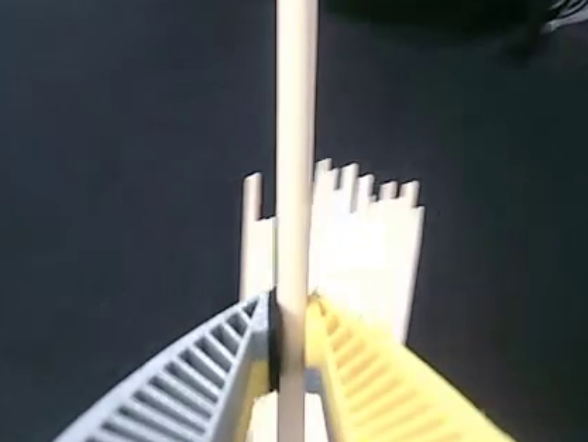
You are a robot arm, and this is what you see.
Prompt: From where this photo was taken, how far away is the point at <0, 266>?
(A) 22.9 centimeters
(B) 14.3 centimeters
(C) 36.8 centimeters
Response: C

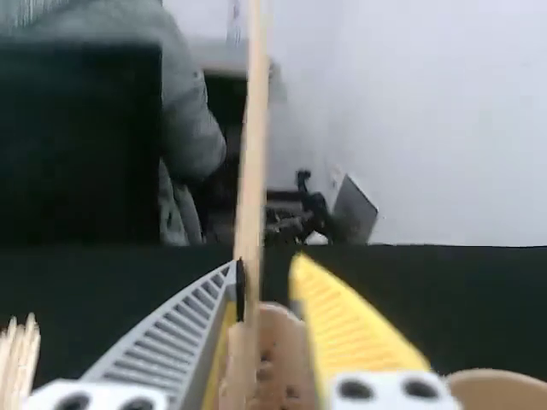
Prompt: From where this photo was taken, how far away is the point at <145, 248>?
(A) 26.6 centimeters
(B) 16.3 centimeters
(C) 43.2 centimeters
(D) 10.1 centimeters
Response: C

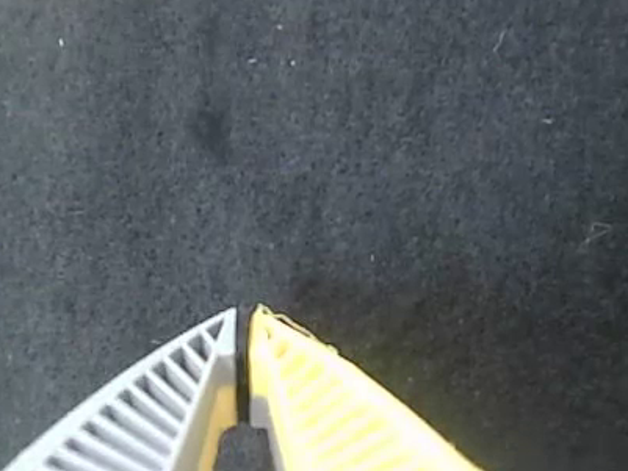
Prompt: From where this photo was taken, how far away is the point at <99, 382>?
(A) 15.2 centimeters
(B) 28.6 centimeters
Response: A

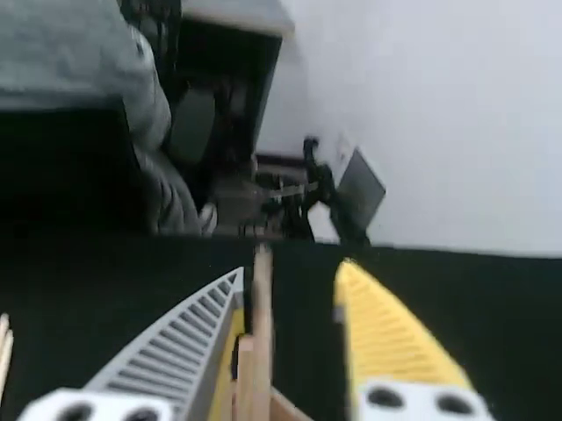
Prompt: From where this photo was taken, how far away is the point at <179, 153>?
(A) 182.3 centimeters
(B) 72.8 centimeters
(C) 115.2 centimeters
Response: B

